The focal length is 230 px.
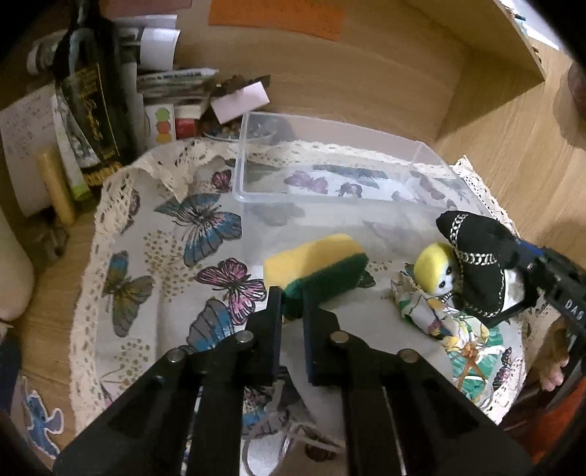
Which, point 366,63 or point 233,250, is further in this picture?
point 366,63

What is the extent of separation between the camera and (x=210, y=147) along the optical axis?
0.225m

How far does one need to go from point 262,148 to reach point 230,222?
11.5cm

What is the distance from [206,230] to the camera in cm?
19.4

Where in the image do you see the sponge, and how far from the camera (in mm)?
(315, 267), 128 mm

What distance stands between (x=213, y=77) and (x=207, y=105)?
43mm

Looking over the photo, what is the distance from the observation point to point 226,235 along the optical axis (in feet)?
0.636

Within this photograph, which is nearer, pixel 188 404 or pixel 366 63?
pixel 188 404

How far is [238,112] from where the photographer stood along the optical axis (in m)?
0.253

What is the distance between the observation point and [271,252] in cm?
16.8

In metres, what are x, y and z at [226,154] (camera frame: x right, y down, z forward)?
(-0.073, -0.096, 0.238)

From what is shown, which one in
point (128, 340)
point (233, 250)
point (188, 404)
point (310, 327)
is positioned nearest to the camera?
point (188, 404)

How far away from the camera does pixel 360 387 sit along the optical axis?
2.09 inches

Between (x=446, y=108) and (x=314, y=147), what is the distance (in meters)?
0.314

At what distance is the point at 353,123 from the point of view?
31.7 centimetres

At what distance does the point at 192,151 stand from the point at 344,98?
233 millimetres

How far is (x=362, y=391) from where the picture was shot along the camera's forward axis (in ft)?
0.170

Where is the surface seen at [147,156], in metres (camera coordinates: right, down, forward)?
(-0.132, -0.076, 0.168)
